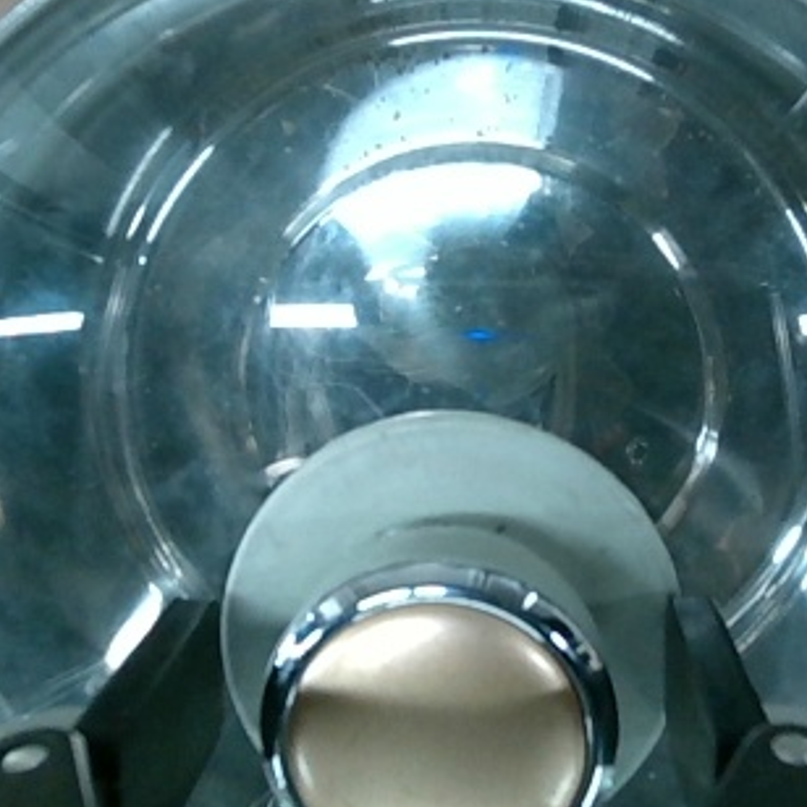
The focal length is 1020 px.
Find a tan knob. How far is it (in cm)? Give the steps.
Position in the image: (431, 753)
Edges: (281, 737), (585, 737)
Apparent size = 585 - 281 = 304 px
Actual size ~ 3.8 cm
Depth = focal length * actual size / apparent size = 1020 * 3.8 / 304 = 12.8 cm
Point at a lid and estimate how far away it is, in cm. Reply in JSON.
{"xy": [431, 119], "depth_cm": 20.3}
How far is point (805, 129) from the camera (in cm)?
18.8
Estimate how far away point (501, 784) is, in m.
0.13
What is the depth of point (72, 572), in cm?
21.1
